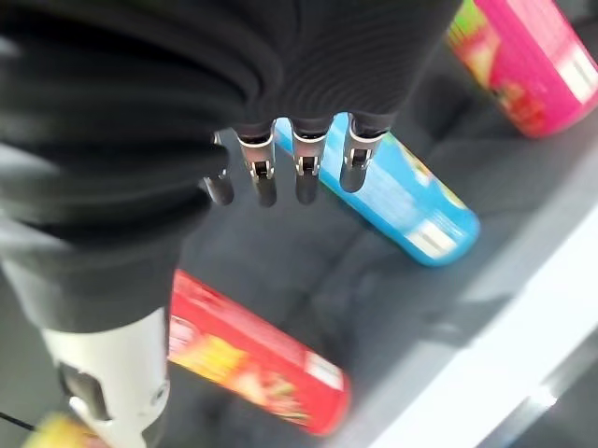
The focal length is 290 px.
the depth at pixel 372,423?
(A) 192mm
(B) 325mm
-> A
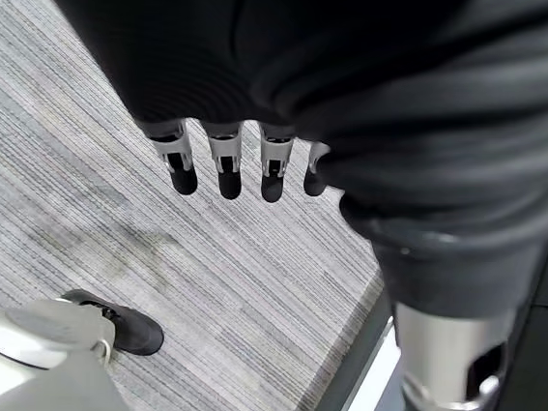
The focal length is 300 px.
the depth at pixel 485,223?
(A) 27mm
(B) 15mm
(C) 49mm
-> C
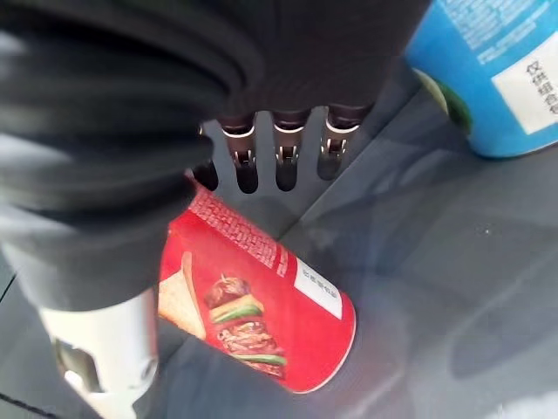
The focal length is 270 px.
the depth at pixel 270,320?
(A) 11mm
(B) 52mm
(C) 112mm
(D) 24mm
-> C
